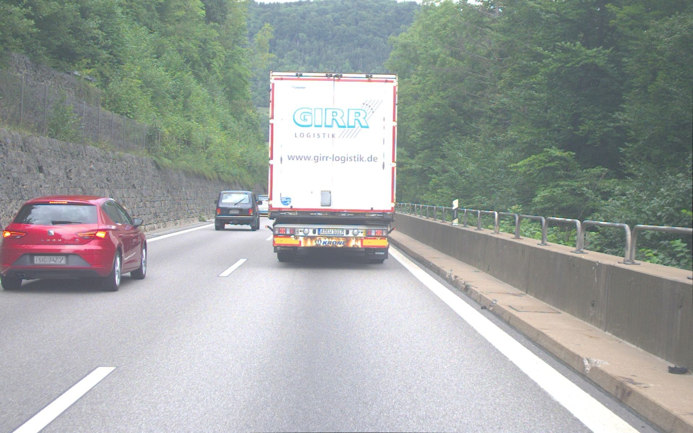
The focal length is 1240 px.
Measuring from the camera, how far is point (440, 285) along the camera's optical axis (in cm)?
2110

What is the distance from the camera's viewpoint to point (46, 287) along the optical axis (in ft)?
56.2

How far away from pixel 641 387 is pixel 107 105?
130 ft

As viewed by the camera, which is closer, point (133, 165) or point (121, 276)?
point (121, 276)

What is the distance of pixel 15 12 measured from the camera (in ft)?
98.6

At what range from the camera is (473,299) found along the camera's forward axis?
18347 mm

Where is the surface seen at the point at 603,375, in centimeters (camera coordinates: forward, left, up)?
(1005, -211, -132)

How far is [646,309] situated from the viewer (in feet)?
37.4

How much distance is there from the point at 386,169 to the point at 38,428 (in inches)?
648

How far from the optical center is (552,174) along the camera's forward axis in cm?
4977

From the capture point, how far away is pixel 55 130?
33.4 metres

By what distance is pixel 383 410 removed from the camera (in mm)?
8831

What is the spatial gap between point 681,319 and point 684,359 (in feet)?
1.07

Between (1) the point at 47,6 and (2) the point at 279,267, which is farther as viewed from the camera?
(1) the point at 47,6

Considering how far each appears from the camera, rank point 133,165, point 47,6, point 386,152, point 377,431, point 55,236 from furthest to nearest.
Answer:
point 133,165
point 47,6
point 386,152
point 55,236
point 377,431

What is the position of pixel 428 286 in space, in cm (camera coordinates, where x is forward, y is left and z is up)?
(2072, -142, -123)

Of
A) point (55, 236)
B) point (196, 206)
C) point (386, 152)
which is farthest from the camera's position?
point (196, 206)

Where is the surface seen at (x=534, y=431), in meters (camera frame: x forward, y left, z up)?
(8.07, -1.24, -1.42)

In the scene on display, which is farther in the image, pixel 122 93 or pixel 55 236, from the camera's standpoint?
pixel 122 93

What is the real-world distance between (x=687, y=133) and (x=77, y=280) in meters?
19.6

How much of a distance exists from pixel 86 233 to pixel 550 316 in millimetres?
6587

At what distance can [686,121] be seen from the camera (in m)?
30.4

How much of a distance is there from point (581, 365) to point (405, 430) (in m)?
3.28
